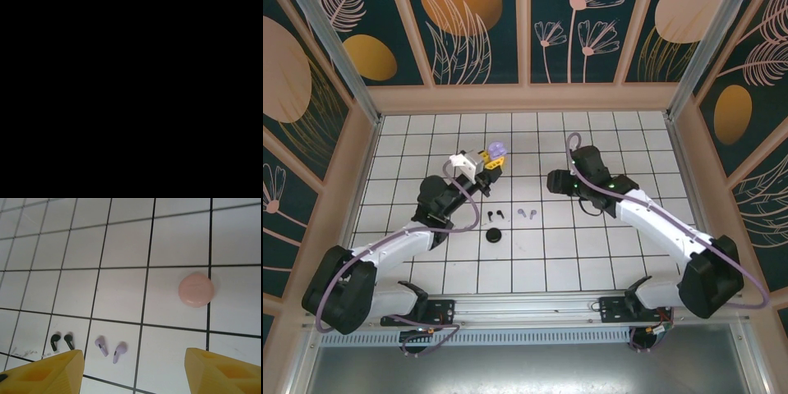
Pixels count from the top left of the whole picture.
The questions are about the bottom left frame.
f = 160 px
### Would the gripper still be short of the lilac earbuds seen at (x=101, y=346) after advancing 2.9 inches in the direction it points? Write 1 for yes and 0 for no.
1

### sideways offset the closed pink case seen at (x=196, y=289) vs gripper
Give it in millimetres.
Right by 91 millimetres.

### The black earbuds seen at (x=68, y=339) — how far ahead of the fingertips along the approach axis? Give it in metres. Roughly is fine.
0.17 metres.

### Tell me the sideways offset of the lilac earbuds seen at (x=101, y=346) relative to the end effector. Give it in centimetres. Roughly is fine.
Left by 5 centimetres.

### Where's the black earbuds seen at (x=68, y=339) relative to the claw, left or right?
Left.

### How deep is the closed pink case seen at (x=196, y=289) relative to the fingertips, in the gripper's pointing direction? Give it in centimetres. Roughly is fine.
14 centimetres.

